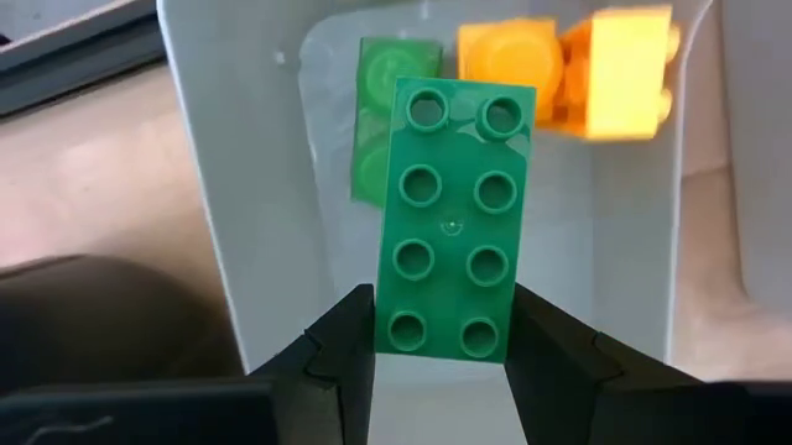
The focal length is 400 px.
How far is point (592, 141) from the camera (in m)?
0.17
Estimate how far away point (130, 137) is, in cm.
18.8
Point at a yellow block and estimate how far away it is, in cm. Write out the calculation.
Pixel: (507, 50)
Endpoints: (458, 70), (562, 70)
Apparent size = 562 − 458 = 104 px
Real size ≈ 2.9 cm
Depth = focal length × real size / apparent size = 400 × 2.9 / 104 = 11.2 cm
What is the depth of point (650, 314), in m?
0.14
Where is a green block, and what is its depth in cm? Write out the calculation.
Pixel: (463, 121)
Endpoints: (441, 356), (466, 81)
Apparent size = √((466 − 441)² + (356 − 81)²) = 276 px
Real size ≈ 5.8 cm
Depth = focal length × real size / apparent size = 400 × 5.8 / 276 = 8.4 cm
